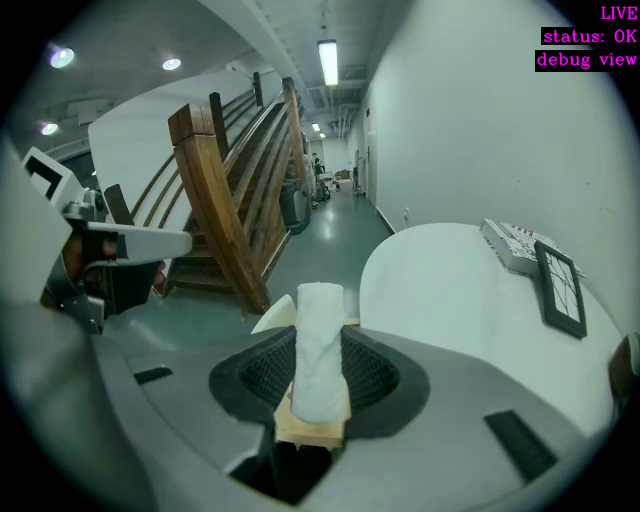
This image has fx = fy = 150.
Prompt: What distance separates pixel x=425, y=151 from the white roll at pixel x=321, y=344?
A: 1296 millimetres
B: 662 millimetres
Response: A

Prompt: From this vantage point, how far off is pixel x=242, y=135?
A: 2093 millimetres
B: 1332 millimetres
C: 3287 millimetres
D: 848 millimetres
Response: D

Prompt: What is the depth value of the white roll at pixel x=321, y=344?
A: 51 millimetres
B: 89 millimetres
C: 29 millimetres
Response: B

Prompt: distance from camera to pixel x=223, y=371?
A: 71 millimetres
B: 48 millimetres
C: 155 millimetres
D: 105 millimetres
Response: B

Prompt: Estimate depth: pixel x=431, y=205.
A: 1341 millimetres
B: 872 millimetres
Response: B

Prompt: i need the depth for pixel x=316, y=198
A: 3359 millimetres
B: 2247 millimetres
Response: A

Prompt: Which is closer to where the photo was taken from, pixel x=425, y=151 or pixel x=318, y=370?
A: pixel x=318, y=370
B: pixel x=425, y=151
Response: A

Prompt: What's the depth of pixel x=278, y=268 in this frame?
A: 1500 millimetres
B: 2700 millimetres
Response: A

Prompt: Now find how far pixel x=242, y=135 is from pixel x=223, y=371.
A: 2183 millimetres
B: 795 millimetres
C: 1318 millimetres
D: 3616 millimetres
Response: C

